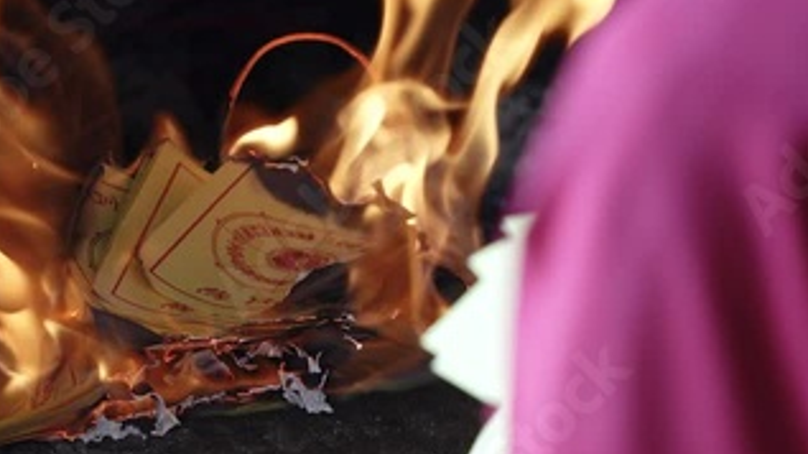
> I'd like the distance from the camera to point (358, 65). (in m) Round it. Digits only.
1.9
> Quick one: depth of the stack of paper money at (205, 241)? (in m) Round it. Digits only.
1.8
> quick q: point (309, 294) under 4.4 metres from the cam? Write 1 for yes and 0 for no.
1
> I'm wondering how far point (309, 294) is from the stack of paper money at (205, 241). (in m) Round it. Digits only.
0.1
